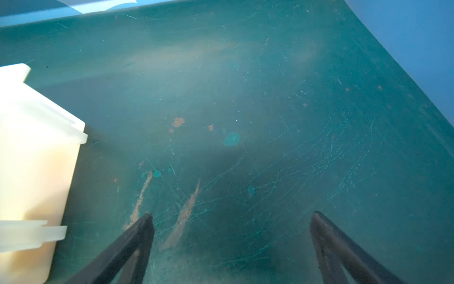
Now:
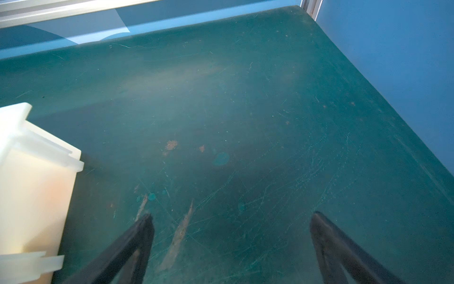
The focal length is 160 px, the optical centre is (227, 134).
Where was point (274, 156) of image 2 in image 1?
[289, 139]
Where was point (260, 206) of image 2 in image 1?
[271, 191]
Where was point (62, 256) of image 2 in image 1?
[65, 227]
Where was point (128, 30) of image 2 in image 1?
[135, 1]
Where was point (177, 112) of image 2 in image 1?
[185, 88]
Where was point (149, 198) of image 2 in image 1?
[154, 175]
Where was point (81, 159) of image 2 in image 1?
[84, 131]
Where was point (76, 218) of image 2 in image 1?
[80, 190]
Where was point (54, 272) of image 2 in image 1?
[57, 242]
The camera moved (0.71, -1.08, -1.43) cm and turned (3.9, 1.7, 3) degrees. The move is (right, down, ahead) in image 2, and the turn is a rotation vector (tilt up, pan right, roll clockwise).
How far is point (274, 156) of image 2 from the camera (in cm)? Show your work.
Match in image 1: (289, 139)
Lens distortion: small
Corrected for the turn = (289, 139) rotated by (-3.9, -1.7, -3) degrees = (284, 147)
Disparity in x = 284 - 274 = 10 px
Pixels from centre = 284 - 227 = 57 px
Depth = (focal length * move right - pixels from centre * move ahead) / disparity = (160 * 0.71 - 57 * (-1.43)) / 10 = (113.6 - (-81.51)) / 10 = 195.11 / 10 = 19.5 cm
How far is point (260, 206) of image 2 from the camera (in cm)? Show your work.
Match in image 1: (271, 191)
Lens distortion: small
Corrected for the turn = (271, 191) rotated by (-3.9, -1.7, -3) degrees = (270, 201)
Disparity in x = 270 - 260 = 10 px
Pixels from centre = 270 - 227 = 43 px
Depth = (focal length * move right - pixels from centre * move ahead) / disparity = (160 * 0.71 - 43 * (-1.43)) / 10 = (113.6 - (-61.49)) / 10 = 175.09 / 10 = 17.5 cm
